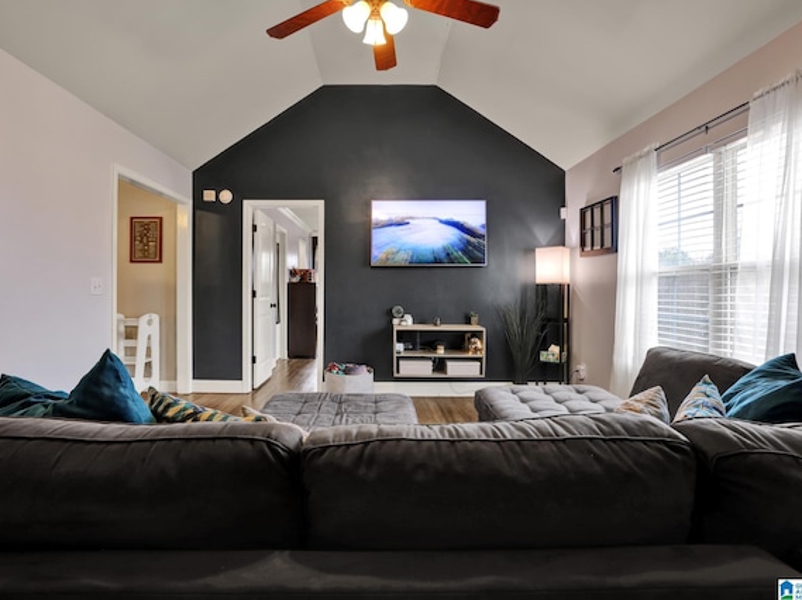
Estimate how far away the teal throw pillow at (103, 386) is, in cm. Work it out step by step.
Edges: (53, 415), (152, 415)
Physical span ≈ 24.8 cm
Apparent span = 152 - 53 = 99 px
Focal length ≈ 440 px
Distance = focal length * physical span / apparent span = 440 * 24.8 / 99 = 110.2 cm
